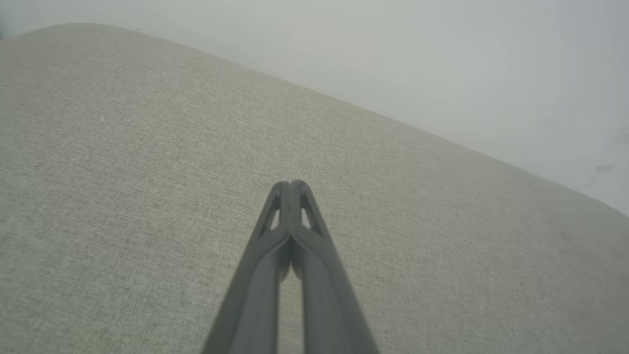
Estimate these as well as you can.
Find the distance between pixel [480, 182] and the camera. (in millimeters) 408 millimeters.
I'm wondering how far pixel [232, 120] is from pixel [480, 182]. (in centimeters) 33.4 centimeters.
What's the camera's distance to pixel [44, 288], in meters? 0.151 meters.
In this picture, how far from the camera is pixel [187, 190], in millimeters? 226 millimeters.
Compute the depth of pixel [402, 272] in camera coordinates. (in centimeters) 24.4 centimeters.
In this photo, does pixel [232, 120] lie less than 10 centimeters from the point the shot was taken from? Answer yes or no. No.
